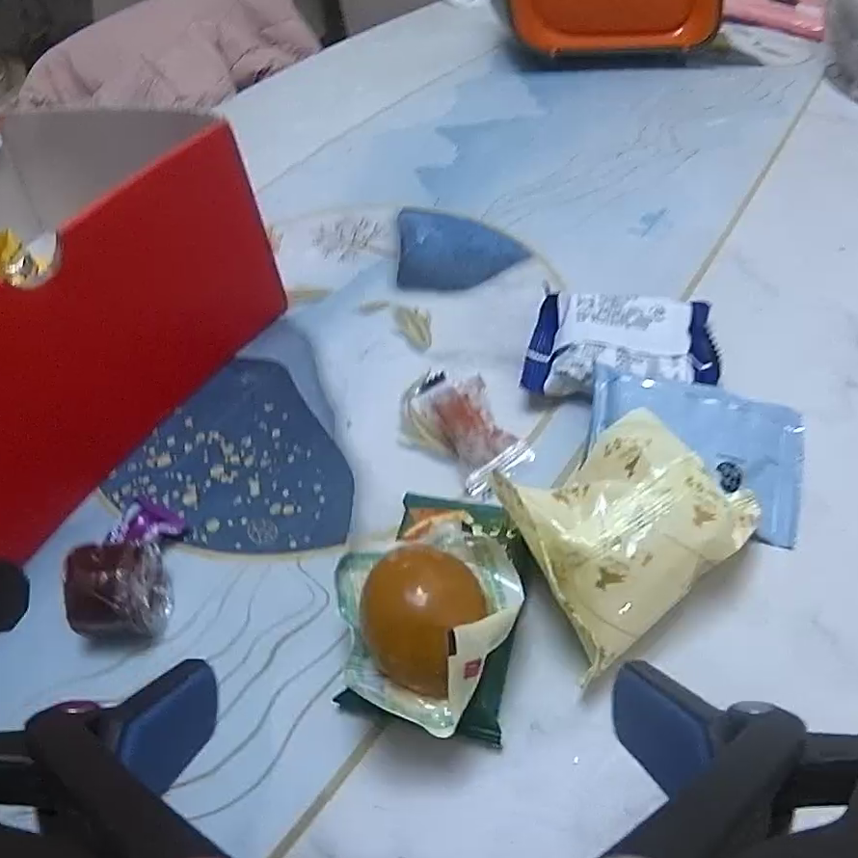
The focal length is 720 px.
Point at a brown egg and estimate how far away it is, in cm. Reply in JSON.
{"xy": [419, 592], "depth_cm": 20.0}
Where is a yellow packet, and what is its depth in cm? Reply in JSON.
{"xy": [638, 522], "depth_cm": 20.4}
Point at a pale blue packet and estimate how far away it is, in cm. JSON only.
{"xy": [751, 443], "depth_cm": 24.7}
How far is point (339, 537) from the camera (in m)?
0.27
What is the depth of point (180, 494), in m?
0.29
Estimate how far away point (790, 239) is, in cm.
34.1
